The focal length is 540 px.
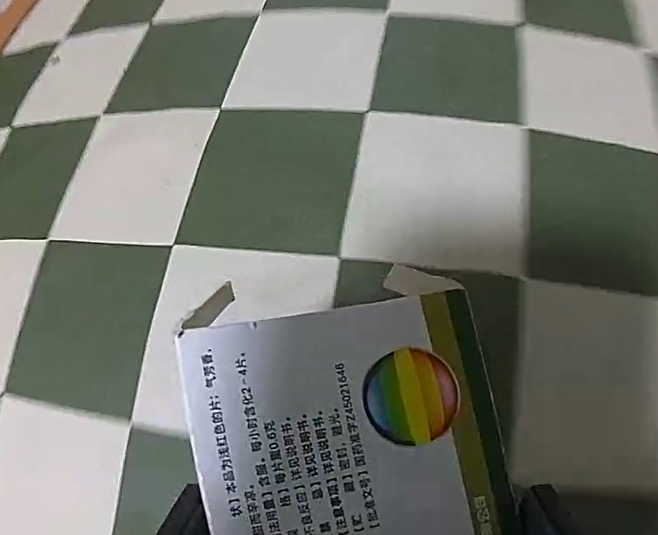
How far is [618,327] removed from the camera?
0.624 ft

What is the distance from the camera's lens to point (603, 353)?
187mm

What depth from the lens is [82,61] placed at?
311 millimetres

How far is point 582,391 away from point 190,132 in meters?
0.218

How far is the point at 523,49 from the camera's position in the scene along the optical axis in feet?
0.851

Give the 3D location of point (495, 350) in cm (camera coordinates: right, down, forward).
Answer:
(6.3, 3.1, 19.4)

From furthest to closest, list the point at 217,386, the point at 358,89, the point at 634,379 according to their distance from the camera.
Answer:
the point at 358,89, the point at 634,379, the point at 217,386

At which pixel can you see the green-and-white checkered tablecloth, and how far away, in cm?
[295,161], 24.5 cm

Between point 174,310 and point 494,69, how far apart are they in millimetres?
195

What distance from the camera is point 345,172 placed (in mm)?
238

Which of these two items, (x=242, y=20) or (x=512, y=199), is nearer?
(x=512, y=199)

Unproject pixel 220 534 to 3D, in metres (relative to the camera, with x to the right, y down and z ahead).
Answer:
(-0.020, 0.047, 0.085)

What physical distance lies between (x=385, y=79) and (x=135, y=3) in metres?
0.203

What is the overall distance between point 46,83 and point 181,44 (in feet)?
0.326

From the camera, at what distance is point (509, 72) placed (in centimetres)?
25.3

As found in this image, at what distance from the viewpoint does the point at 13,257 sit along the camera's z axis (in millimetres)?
250

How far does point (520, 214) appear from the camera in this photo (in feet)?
0.713

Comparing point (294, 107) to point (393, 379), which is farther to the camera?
point (294, 107)

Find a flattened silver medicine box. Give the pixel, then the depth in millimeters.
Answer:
(356, 509), 88 millimeters
